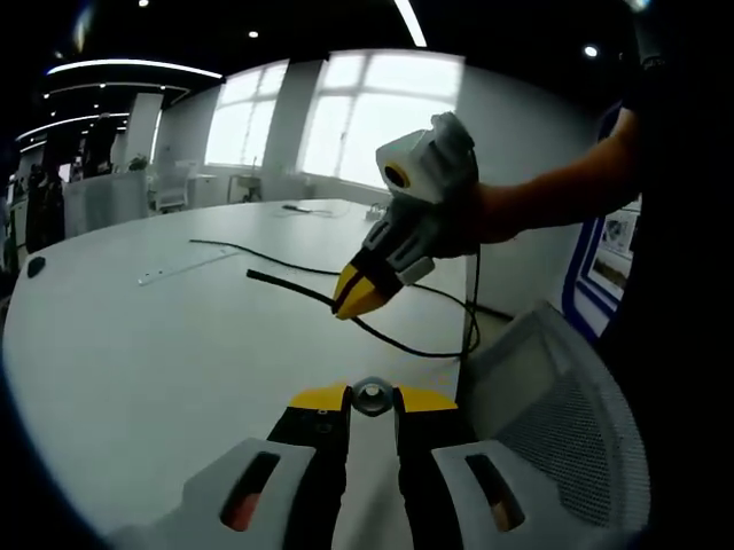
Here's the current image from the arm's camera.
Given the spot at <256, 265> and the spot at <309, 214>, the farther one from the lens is the spot at <309, 214>.
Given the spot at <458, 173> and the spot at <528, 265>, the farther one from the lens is the spot at <528, 265>.
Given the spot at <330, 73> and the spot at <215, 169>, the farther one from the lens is the spot at <215, 169>.
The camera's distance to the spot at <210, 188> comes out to 2.84 m.
